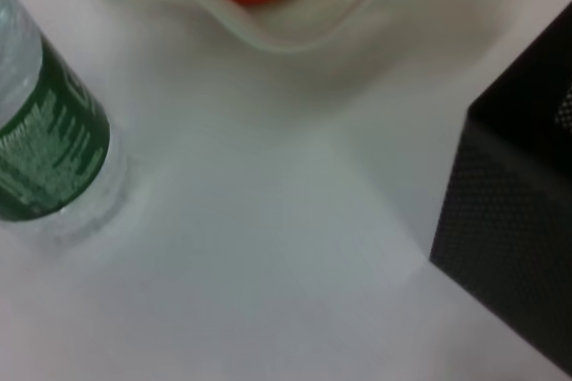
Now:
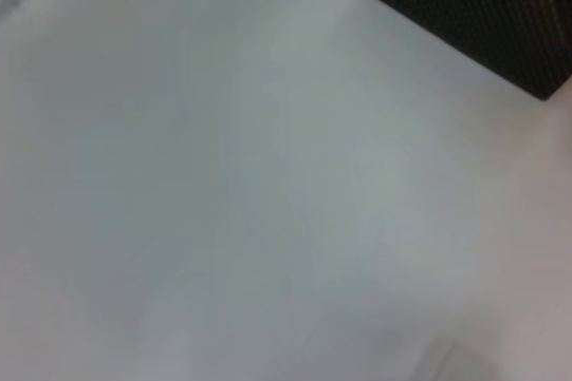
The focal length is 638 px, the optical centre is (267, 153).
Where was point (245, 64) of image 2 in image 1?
[307, 318]
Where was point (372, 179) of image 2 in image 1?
out of view
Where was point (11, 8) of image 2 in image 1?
[92, 231]
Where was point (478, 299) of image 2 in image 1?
out of view
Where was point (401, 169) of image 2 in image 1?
out of view
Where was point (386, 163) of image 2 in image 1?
out of view
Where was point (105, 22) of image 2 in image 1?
[177, 256]
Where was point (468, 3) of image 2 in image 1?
[537, 308]
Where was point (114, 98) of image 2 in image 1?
[175, 335]
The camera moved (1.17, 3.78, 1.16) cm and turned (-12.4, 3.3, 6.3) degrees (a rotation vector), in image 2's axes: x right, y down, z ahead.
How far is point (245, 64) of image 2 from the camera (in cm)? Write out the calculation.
Match in image 1: (307, 318)
Lens distortion: small
With the camera's turn undone = (307, 318) rotated by (12.4, -3.3, -6.3) degrees = (279, 173)
Parallax in y = 173 - 64 = 109 px
Pixels from centre = 173 - 153 = 20 px
Depth = (focal length * move down - pixels from centre * move ahead) / parallax = (638 * 3.78 - 20 * 1.16) / 109 = (2411.64 - 23.2) / 109 = 2388.44 / 109 = 21.9 cm
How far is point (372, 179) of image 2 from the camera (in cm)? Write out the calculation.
Match in image 1: out of view, so can't triangulate
Depth by eye: about 20.6 cm
